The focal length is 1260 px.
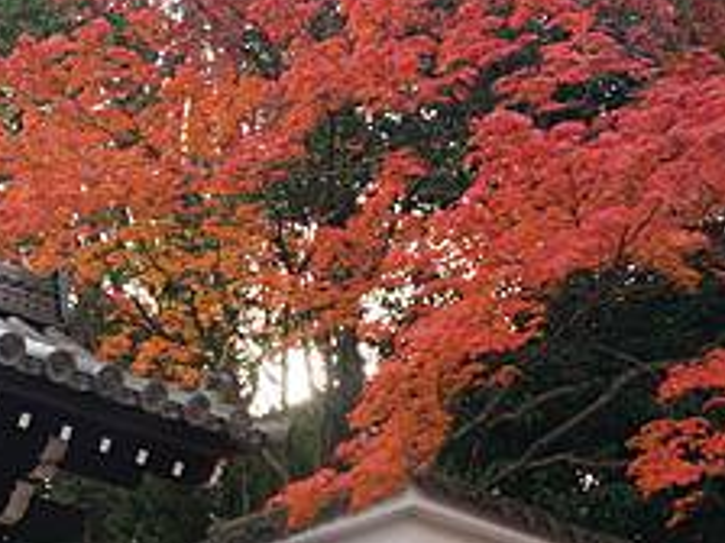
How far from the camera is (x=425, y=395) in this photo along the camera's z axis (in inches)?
412

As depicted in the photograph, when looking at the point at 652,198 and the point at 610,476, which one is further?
the point at 610,476

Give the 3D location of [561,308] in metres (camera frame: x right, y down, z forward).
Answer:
(1.82, 0.36, 12.44)

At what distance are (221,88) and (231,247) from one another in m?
2.03

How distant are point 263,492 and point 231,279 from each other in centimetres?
237

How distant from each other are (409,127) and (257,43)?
2.10 metres

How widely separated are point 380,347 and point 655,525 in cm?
320

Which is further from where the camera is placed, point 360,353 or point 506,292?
point 360,353

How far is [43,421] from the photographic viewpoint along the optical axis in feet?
22.3

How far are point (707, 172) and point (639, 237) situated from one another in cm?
67

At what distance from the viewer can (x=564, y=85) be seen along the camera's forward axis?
15.0 m

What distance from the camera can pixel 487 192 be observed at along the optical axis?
36.6ft

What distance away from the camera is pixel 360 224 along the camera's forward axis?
525 inches

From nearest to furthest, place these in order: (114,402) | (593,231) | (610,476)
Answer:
(114,402) → (593,231) → (610,476)

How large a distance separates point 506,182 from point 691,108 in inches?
59.0

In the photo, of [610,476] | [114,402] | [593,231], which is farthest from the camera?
[610,476]

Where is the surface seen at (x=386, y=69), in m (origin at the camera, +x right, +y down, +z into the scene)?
(0.22, -2.14, 13.79)

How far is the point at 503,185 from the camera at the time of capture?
1108 centimetres

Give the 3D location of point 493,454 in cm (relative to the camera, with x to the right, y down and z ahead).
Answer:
(130, 187, 1326)

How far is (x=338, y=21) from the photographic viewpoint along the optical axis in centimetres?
1551

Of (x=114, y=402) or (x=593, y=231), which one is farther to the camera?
(x=593, y=231)

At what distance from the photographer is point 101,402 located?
6864mm

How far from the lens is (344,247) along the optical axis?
13367mm
